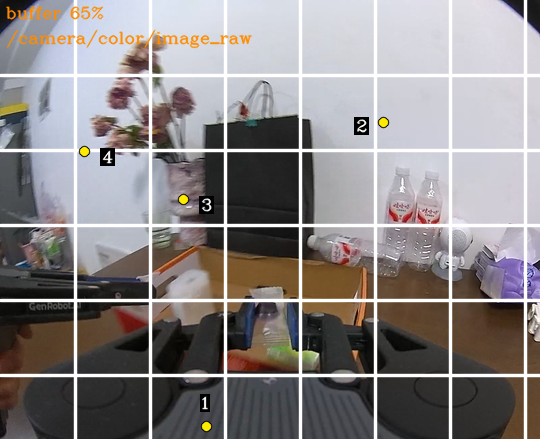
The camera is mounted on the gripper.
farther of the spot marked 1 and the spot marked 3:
spot marked 3
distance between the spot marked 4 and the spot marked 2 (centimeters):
139.0
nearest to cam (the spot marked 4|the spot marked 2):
spot marked 2
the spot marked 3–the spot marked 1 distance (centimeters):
65.6
